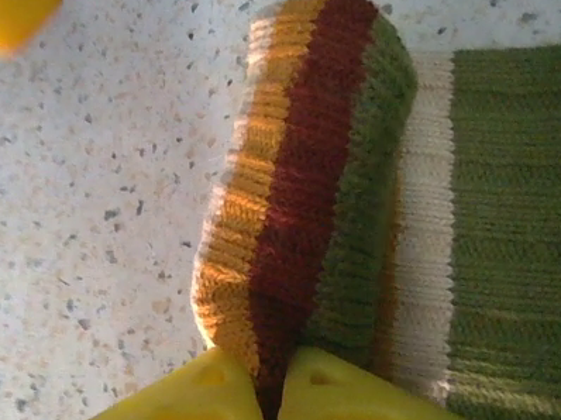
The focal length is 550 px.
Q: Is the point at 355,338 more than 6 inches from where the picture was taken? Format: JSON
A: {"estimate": false}
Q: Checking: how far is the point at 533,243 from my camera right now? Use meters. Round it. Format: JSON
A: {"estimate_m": 0.09}
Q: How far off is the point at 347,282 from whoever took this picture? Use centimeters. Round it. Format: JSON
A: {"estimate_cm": 9}
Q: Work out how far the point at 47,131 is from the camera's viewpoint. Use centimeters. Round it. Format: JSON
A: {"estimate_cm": 17}
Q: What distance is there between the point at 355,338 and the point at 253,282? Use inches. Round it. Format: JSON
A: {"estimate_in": 1}
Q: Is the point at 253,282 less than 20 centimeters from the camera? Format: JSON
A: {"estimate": true}
